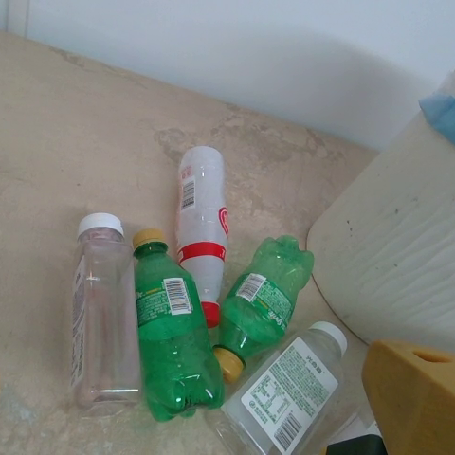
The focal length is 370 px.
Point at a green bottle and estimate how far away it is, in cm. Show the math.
Location: (258, 307)
Edges: (229, 291), (286, 325)
Span in the image = sqrt((286 - 229)**2 + (325 - 291)**2) = 66 px
Physical span ~ 5.9 cm
Distance = focal length * physical span / span in the image = 370 * 5.9 / 66 = 33.1 cm
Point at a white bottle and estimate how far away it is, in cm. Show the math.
Location: (201, 209)
Edges: (176, 236), (227, 236)
Span in the image = 227 - 176 = 51 px
Physical span ~ 5.1 cm
Distance = focal length * physical span / span in the image = 370 * 5.1 / 51 = 37.0 cm
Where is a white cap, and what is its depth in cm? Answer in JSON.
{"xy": [327, 327], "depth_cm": 36.4}
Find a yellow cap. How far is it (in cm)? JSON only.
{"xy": [230, 364], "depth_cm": 30.9}
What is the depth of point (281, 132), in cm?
65.1
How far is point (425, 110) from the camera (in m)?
0.344
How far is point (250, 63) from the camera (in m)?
0.610
